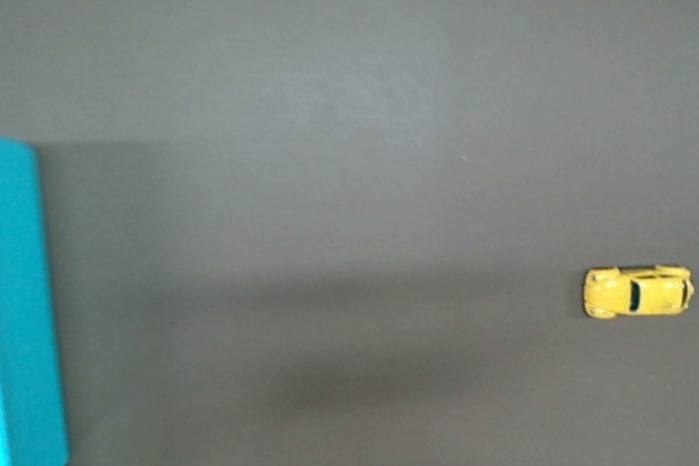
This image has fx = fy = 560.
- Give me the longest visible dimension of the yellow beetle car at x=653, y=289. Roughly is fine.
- About 0.10m.
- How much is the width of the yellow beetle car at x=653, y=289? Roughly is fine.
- About 0.04m.
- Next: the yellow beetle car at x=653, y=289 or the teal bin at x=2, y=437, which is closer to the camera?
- The teal bin.
